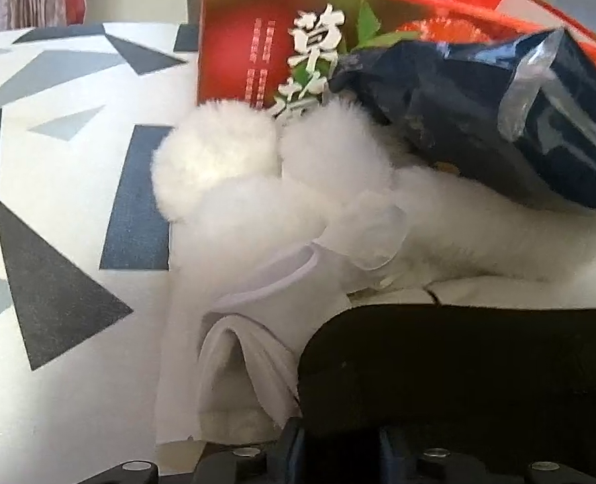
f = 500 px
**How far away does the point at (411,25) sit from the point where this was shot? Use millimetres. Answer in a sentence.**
The range from the camera to the point at (411,25) is 237 millimetres.

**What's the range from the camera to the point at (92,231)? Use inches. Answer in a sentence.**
The estimated depth of the point at (92,231) from the camera is 9.4 inches.

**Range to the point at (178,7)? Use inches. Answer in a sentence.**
Along the camera's viewing axis, the point at (178,7) is 56.1 inches out.

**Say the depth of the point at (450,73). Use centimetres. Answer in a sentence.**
The point at (450,73) lies at roughly 15.1 centimetres from the camera.

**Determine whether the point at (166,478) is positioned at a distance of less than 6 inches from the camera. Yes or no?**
yes

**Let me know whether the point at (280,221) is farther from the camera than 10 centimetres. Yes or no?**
yes

